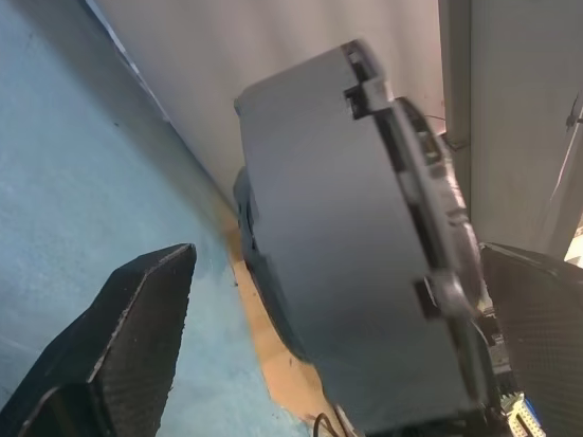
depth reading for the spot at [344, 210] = 0.08 m
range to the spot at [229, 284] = 0.50 m
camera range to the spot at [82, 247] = 0.24 m
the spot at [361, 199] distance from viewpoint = 0.08 m
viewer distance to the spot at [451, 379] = 0.09 m
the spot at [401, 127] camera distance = 0.09 m
